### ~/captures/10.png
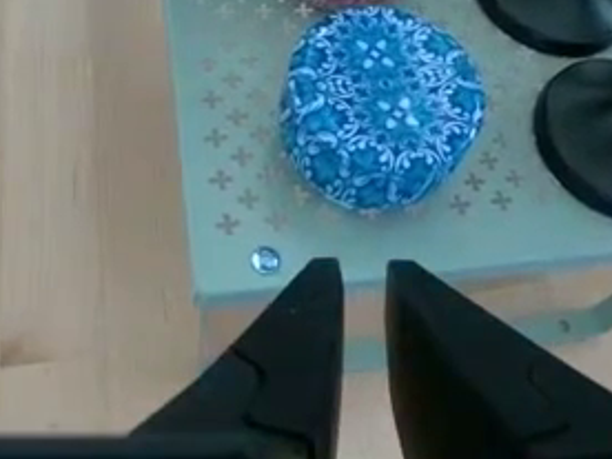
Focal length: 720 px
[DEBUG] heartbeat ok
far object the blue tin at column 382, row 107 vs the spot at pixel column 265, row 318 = the blue tin at column 382, row 107
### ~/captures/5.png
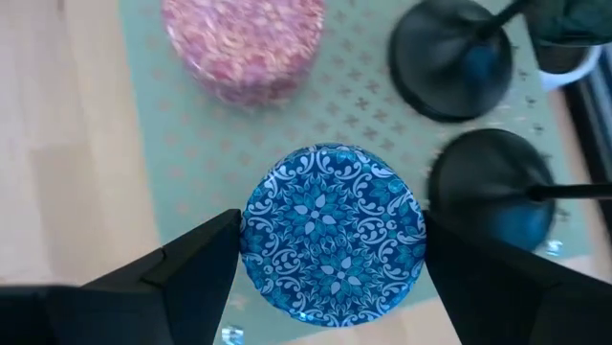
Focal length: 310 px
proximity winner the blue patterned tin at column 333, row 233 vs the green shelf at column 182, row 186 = the blue patterned tin
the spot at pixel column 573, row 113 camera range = 33.4 centimeters
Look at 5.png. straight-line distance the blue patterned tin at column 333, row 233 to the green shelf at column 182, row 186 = 7.9 centimeters
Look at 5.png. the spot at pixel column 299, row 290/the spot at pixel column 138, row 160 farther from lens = the spot at pixel column 138, row 160
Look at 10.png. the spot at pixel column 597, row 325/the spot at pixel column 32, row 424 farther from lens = the spot at pixel column 597, row 325
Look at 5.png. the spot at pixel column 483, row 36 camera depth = 13.9 centimeters
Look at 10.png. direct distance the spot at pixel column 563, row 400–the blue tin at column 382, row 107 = 15.5 centimeters
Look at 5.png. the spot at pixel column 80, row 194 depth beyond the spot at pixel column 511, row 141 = 10.5 centimeters
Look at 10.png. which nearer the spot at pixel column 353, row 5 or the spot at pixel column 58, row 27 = the spot at pixel column 353, row 5
